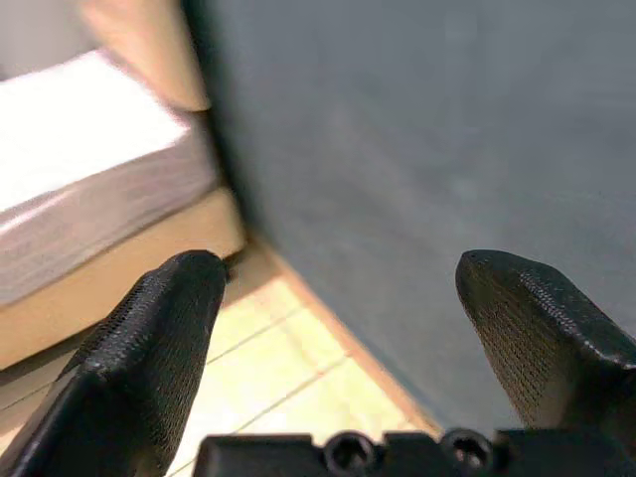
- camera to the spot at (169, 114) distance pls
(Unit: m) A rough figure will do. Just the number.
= 0.95
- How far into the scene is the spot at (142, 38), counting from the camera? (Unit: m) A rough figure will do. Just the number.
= 0.83
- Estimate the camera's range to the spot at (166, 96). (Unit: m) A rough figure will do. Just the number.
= 0.91
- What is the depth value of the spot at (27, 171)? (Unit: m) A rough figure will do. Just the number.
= 0.84
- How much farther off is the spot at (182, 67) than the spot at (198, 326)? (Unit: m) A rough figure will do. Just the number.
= 0.76
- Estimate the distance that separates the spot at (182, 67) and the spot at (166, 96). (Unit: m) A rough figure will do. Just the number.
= 0.10
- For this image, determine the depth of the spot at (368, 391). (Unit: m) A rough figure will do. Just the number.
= 0.87
